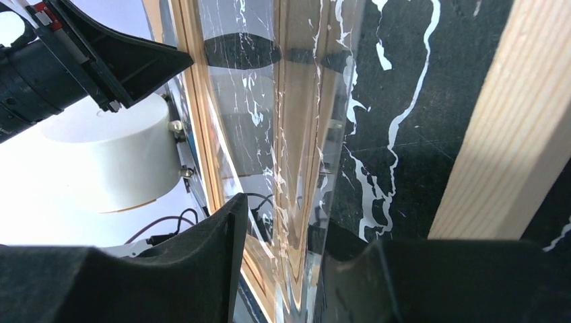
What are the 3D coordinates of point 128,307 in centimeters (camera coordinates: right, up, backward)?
(-2.5, -2.2, -4.5)

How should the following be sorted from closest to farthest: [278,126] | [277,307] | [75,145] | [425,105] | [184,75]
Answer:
[425,105]
[278,126]
[277,307]
[184,75]
[75,145]

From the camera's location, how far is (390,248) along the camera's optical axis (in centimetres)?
3.5

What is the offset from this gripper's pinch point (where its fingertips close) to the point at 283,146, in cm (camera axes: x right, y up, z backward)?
(0.6, 3.0, -5.5)

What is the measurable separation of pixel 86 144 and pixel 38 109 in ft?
0.94

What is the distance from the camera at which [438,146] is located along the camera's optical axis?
9.7 centimetres

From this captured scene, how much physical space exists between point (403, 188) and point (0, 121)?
0.32 m

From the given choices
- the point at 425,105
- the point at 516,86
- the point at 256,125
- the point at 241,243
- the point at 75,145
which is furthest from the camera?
the point at 75,145

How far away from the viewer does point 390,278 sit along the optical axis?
0.117ft

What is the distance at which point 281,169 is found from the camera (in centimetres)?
22.0

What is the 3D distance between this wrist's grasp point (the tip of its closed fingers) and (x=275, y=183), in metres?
0.09

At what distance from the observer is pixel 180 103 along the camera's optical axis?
1.769 ft

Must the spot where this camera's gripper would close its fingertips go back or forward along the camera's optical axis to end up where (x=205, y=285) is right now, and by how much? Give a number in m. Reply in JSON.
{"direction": "back", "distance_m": 0.074}

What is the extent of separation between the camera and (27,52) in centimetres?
23.8

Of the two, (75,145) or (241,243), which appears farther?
(75,145)

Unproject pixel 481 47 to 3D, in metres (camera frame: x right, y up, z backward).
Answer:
(0.052, 0.031, -0.077)

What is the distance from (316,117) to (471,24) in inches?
3.42

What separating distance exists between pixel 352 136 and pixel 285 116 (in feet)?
0.21

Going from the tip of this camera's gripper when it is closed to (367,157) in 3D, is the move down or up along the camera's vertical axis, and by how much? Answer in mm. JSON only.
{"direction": "up", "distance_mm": 21}

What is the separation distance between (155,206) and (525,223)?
91.8 cm

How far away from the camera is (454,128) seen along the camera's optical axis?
9.0cm

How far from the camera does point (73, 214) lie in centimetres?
76.1

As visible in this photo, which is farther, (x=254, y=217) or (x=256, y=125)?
(x=254, y=217)

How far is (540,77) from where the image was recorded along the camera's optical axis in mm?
67

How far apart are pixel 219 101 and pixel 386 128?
233 mm

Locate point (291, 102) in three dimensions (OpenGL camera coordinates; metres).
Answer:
(0.004, 0.037, -0.176)

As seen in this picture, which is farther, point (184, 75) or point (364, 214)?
point (184, 75)
